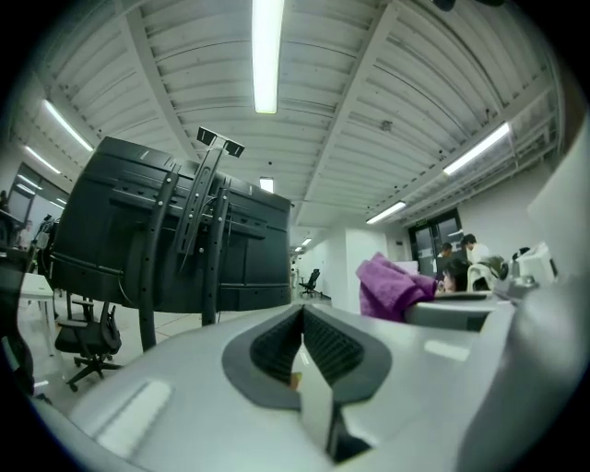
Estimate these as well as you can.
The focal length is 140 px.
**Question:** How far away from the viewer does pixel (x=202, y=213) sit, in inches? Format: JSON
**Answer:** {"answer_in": 18.7}

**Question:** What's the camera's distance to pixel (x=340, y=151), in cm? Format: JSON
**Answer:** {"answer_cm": 183.7}

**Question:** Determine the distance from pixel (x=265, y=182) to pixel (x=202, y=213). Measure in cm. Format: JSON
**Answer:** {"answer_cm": 165.7}

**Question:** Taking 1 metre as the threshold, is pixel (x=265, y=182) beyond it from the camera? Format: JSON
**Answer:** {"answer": true}

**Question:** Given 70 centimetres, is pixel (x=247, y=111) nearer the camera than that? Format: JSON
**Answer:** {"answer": false}

